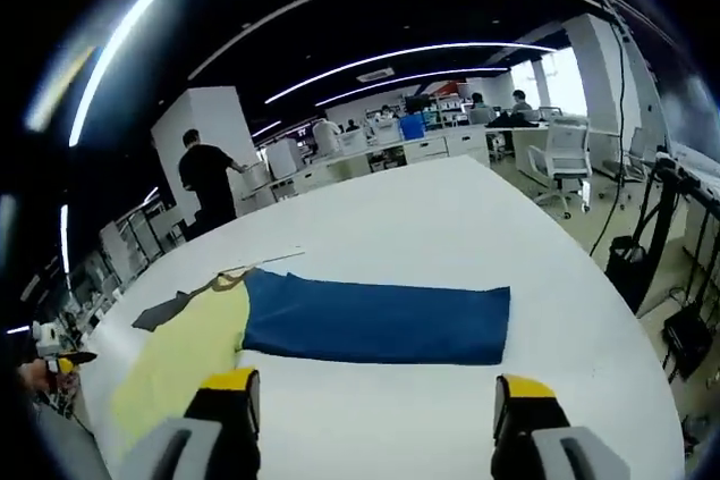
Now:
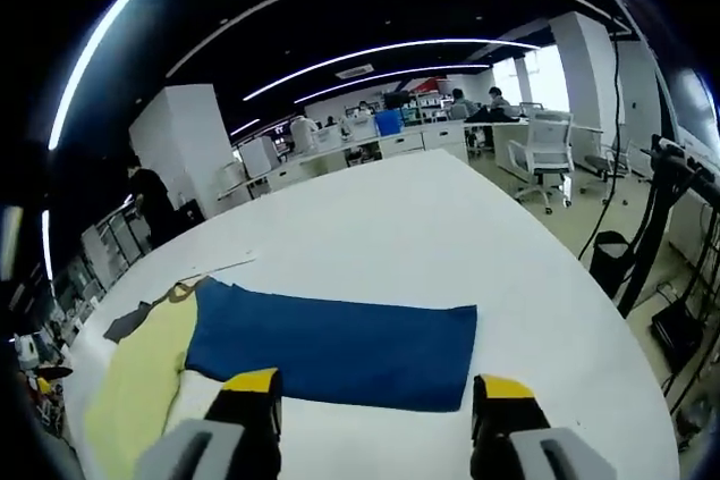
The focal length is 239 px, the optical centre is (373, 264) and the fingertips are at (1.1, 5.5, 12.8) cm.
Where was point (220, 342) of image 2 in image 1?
[278, 323]
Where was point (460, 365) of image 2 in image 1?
[499, 332]
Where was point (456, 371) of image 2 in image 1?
[495, 336]
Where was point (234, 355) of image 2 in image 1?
[293, 334]
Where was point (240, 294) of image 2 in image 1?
[295, 282]
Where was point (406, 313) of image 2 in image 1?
[448, 294]
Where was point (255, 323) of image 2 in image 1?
[312, 306]
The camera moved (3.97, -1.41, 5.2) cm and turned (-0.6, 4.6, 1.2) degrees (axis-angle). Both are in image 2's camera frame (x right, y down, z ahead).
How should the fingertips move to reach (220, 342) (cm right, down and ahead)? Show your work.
Match in image 1: (278, 323)
Lens distortion: too large to triangulate
Depth by eye ~ 22.1 cm
Right of the camera ~ -17.4 cm
Down from the camera ~ 8.9 cm
From the fingertips = (right, down, depth) - fingertips = (-17.4, 8.9, 22.1) - (1.1, 5.5, 12.8) = (-18.5, 3.4, 9.3) cm
Would the fingertips close on that exact spot? no
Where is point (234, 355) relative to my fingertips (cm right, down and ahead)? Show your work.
Match in image 1: (293, 334)
Lens distortion: too large to triangulate
Depth by eye ~ 20.1 cm
Right of the camera ~ -14.2 cm
Down from the camera ~ 9.3 cm
From the fingertips = (right, down, depth) - fingertips = (-14.2, 9.3, 20.1) - (1.1, 5.5, 12.8) = (-15.3, 3.8, 7.3) cm
Would the fingertips close on that exact spot? no
